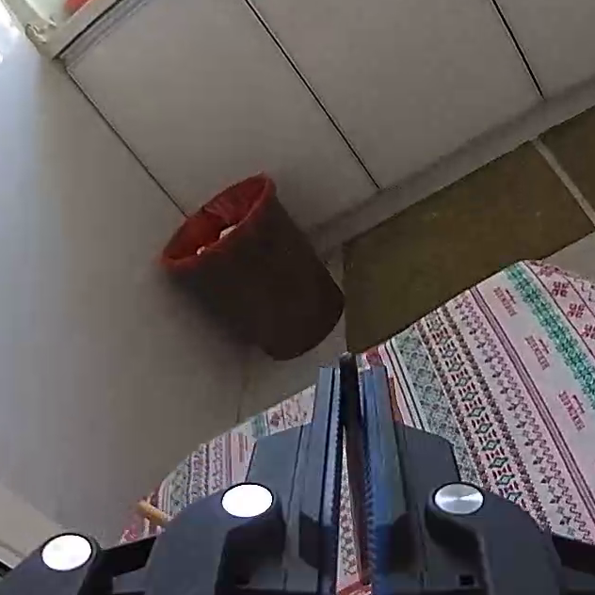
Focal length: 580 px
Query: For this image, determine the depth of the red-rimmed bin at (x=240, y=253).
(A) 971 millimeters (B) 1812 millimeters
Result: A
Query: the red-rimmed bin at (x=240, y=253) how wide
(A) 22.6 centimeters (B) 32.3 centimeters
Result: A
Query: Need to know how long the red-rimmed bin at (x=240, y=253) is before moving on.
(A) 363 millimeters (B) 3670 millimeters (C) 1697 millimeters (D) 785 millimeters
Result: A
